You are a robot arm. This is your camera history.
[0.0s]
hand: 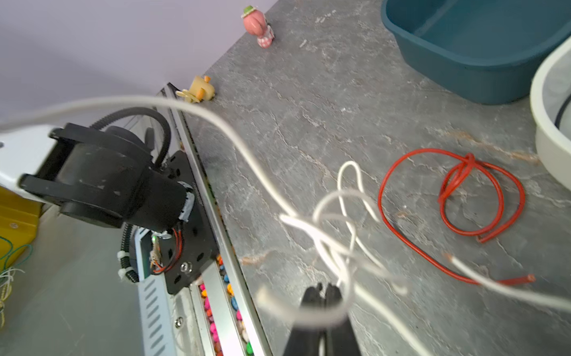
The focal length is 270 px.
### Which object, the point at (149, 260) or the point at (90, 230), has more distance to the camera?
the point at (90, 230)

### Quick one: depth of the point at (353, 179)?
approx. 10.6 inches

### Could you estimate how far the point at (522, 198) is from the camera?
approx. 7.0 inches

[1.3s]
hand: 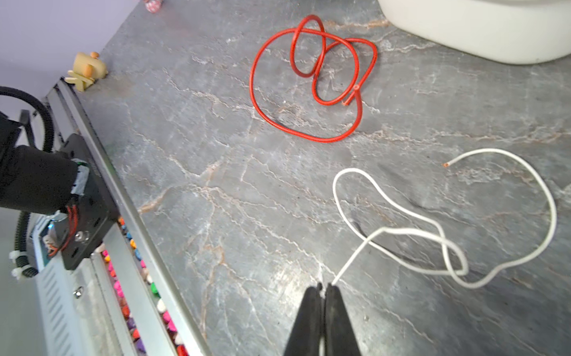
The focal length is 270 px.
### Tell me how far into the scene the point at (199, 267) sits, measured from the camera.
approx. 9.1 inches

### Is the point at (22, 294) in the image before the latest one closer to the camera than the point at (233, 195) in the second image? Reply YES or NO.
NO

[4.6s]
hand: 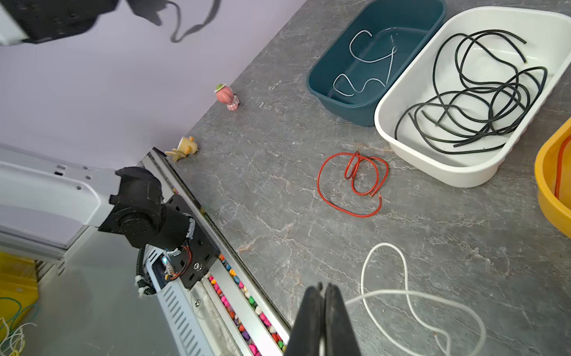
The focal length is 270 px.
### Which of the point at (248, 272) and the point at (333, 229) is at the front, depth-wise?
the point at (333, 229)

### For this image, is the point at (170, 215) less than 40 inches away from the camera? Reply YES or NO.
YES

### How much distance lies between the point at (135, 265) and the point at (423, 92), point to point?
approx. 23.4 inches

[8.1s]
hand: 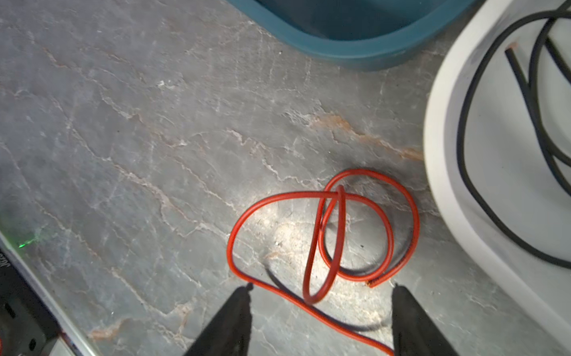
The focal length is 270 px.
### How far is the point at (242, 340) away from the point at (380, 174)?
approx. 3.9 inches

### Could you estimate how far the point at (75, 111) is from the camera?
approx. 9.3 inches

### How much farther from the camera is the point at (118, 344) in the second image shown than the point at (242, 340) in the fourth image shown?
6.3 inches

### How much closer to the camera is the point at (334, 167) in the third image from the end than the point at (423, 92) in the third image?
7.7 inches

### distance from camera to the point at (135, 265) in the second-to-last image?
approx. 22.5 inches

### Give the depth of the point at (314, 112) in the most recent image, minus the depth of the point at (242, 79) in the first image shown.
-11.7 inches

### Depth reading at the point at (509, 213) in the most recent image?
approx. 4.8 inches

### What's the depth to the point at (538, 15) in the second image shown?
approx. 3.9 inches

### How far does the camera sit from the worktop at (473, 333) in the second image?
approx. 4.9 inches

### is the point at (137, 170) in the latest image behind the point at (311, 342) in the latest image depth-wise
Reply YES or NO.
YES

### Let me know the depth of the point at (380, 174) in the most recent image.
approx. 5.8 inches

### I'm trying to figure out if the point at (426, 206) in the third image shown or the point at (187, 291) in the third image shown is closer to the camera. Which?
the point at (426, 206) in the third image shown

